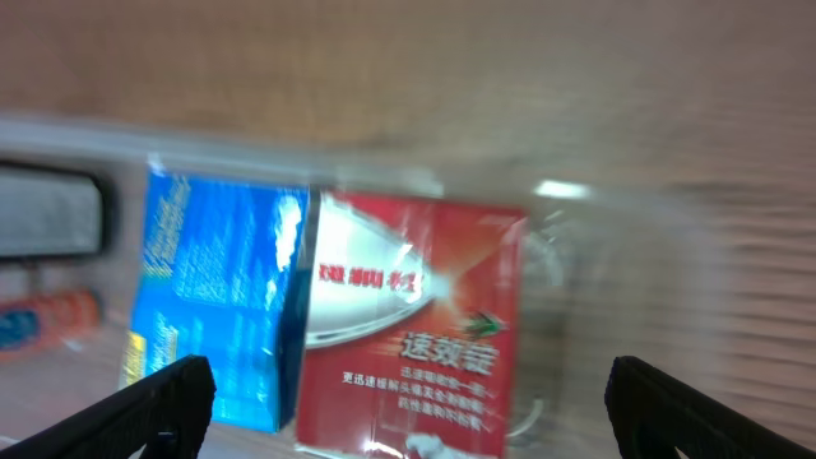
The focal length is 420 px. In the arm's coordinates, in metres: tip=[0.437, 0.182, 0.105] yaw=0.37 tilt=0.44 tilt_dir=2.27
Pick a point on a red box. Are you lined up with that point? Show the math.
Red box: at (406, 378)
Spot straight below the gripper: (422, 335)
Error right in the image ≈ -0.005 m
Error up in the image ≈ -0.014 m
Image right, in the arm's axes = (cos(yaw), sin(yaw)) = (cos(0.37), sin(0.37)) = (0.932, 0.362)
Image up, in the arm's axes = (-sin(yaw), cos(yaw)) = (-0.362, 0.932)
Move = error right × image right + error up × image up = -0.005 × (0.932, 0.362) + (-0.014) × (-0.362, 0.932) = (0.000, -0.015) m
New position = tip + move = (0.437, 0.182) + (0.000, -0.015) = (0.437, 0.167) m
Length of the move = √(0.000² + (-0.015)²) = 0.015 m
Lined up (within 0.02 m)? 0.015 < 0.02, so yes
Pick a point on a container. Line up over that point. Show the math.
Container: at (625, 278)
Spot straight below the gripper: (422, 335)
Error right in the image ≈ 0.086 m
Error up in the image ≈ 0.011 m
Image right, in the arm's axes = (cos(yaw), sin(yaw)) = (cos(0.37), sin(0.37)) = (0.932, 0.362)
Image up, in the arm's axes = (-sin(yaw), cos(yaw)) = (-0.362, 0.932)
Move = error right × image right + error up × image up = 0.086 × (0.932, 0.362) + 0.011 × (-0.362, 0.932) = (0.076, 0.041) m
New position = tip + move = (0.437, 0.182) + (0.076, 0.041) = (0.513, 0.223) m
Length of the move = √(0.076² + 0.041²) = 0.086 m
Lined up before the move (within 0.02 m)? 0.086 ≥ 0.02, so no
